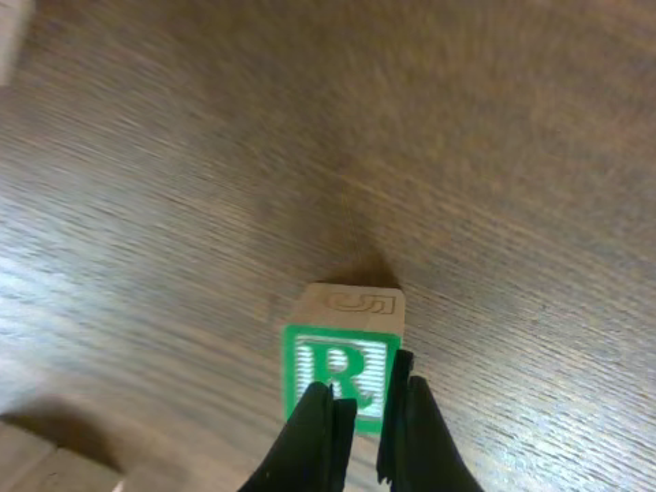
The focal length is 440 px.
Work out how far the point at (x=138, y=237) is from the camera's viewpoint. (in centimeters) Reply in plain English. The distance between the lens and the point at (x=138, y=237) is 14.6 cm.
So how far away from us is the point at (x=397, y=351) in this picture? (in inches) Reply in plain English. The depth of the point at (x=397, y=351) is 4.2 in.
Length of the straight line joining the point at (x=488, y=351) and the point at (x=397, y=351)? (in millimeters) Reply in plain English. The point at (x=488, y=351) and the point at (x=397, y=351) are 45 mm apart.
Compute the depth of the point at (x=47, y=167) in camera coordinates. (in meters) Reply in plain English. The point at (x=47, y=167) appears at a camera distance of 0.145 m.
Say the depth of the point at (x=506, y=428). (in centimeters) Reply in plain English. The point at (x=506, y=428) appears at a camera distance of 14.3 cm.
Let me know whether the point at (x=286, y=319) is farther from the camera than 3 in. Yes
